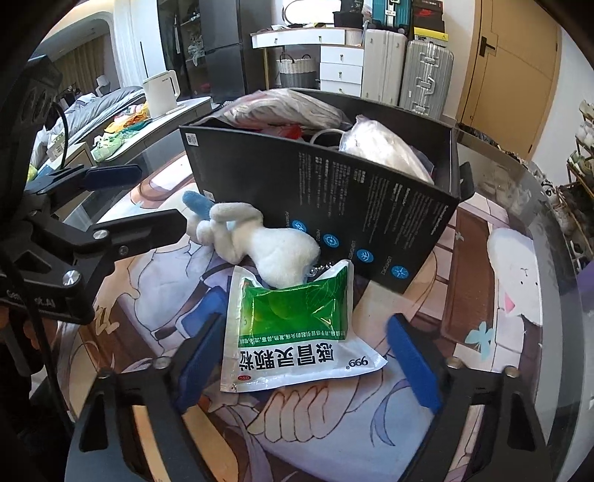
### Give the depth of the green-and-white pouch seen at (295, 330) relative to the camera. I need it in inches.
4.2 in

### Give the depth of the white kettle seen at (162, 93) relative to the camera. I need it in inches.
26.6 in

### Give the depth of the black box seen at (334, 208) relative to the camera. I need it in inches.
4.3 in

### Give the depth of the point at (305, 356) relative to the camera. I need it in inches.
4.1 in

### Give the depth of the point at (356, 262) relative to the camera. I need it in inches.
5.2 in

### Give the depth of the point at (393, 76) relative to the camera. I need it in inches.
46.7 in

